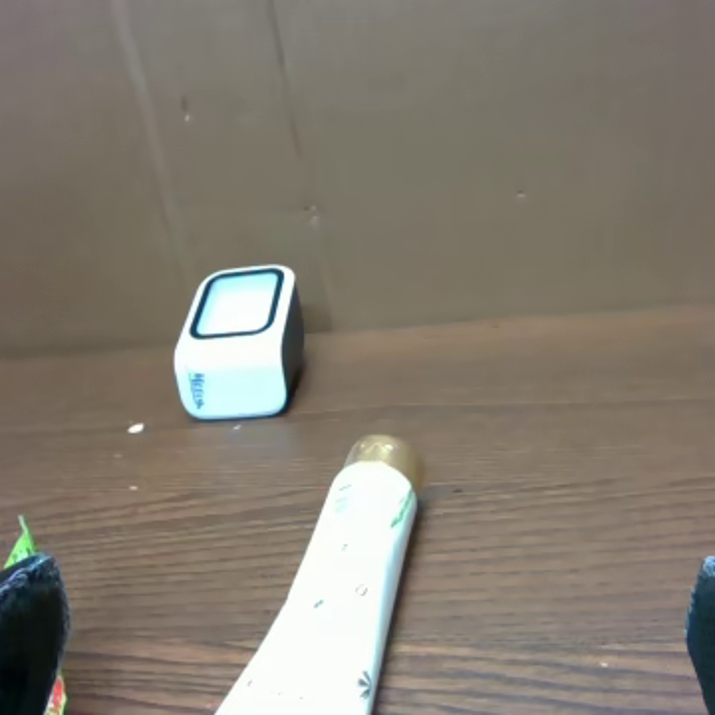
Told to pick the object farther left in the photo, which should the robot choose: the white tube at column 346, row 584 or the white barcode scanner at column 237, row 342?
A: the white barcode scanner
B: the white tube
A
If the photo is cropped starting at the lower edge, would the white tube at column 346, row 584 be removed before the white barcode scanner at column 237, row 342?
A: no
B: yes
B
Want the white barcode scanner at column 237, row 342 closer to the image centre? Push it from which side, right or left?
A: left
B: right
A
Adding atmospheric haze in post, where far objects fade toward gray, which of the white barcode scanner at column 237, row 342 or the white tube at column 346, row 584 would keep more of its original color?
A: the white tube
B: the white barcode scanner
A
